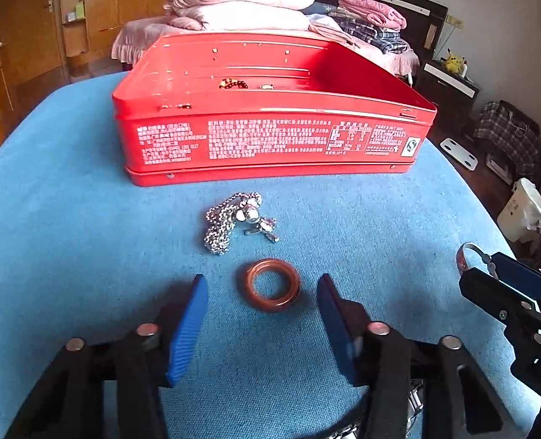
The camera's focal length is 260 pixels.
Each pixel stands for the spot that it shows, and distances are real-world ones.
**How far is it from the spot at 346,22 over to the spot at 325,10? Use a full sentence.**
The distance of the spot at 346,22 from the spot at 325,10 is about 78 centimeters.

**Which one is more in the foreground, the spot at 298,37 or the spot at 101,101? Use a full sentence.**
Between the spot at 101,101 and the spot at 298,37, the nearer to the camera turns out to be the spot at 101,101.

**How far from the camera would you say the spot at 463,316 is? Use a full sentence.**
From the viewpoint of this photo, the spot at 463,316 is 13 centimeters away.

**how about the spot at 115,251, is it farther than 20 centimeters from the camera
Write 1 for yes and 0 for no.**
0

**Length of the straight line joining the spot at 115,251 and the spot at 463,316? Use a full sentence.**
Measured point to point, the spot at 115,251 and the spot at 463,316 are 22 centimeters apart.

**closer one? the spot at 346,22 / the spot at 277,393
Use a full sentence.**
Of the spot at 277,393 and the spot at 346,22, the one nearer the lens is the spot at 277,393.

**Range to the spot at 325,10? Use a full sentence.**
Along the camera's viewing axis, the spot at 325,10 is 180 centimeters out.

